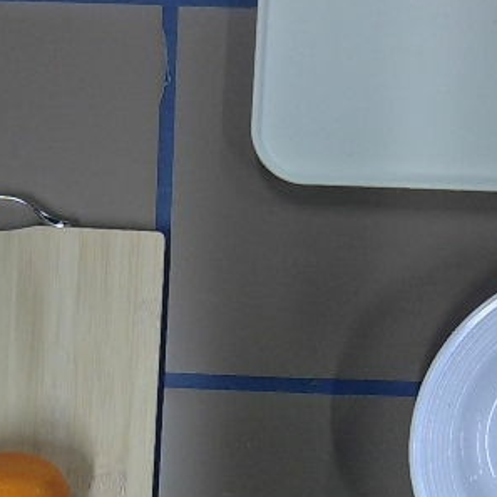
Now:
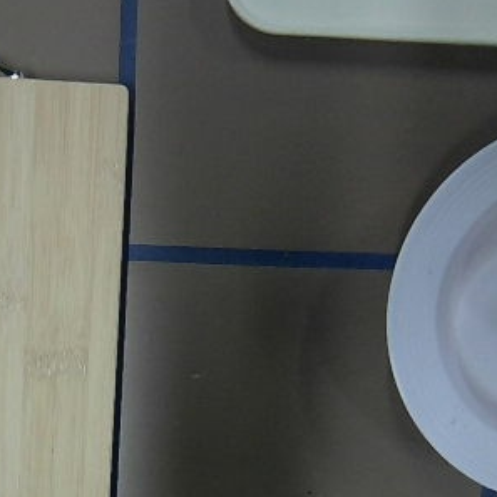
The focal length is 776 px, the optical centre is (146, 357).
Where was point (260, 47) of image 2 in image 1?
[286, 195]
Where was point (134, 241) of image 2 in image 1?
[169, 370]
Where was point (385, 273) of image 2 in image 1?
[408, 400]
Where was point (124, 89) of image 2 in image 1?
[160, 235]
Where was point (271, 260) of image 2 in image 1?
[299, 388]
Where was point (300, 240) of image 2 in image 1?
[326, 369]
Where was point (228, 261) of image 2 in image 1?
[257, 389]
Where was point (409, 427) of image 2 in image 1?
out of view
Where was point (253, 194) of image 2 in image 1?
[281, 328]
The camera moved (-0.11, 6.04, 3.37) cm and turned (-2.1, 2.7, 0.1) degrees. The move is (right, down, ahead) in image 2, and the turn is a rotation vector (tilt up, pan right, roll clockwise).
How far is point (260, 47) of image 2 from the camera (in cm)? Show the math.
Match in image 1: (286, 195)
Lens distortion: small
Without the rotation = (286, 195) rotated by (2.1, -2.7, -0.1) degrees = (249, 166)
Shift in y = 166 − 47 = 119 px
Pixels from centre = 166 − 357 = -191 px
Depth = (focal length × move down − pixels from centre × move ahead) ÷ shift = (776 × 6.04 − (-191) × 3.37) ÷ 119 = (4687.04 − (-643.67)) ÷ 119 = 5330.71 ÷ 119 = 44.8 cm
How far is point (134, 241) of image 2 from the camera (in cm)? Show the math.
Match in image 1: (169, 370)
Lens distortion: small
Without the rotation = (169, 370) rotated by (2.1, -2.7, -0.1) degrees = (132, 342)
Shift in y = 342 − 241 = 101 px
Pixels from centre = 342 − 357 = -15 px
Depth = (focal length × move down − pixels from centre × move ahead) ÷ shift = (776 × 6.04 − (-15) × 3.37) ÷ 101 = (4687.04 − (-50.55)) ÷ 101 = 4737.59 ÷ 101 = 46.9 cm
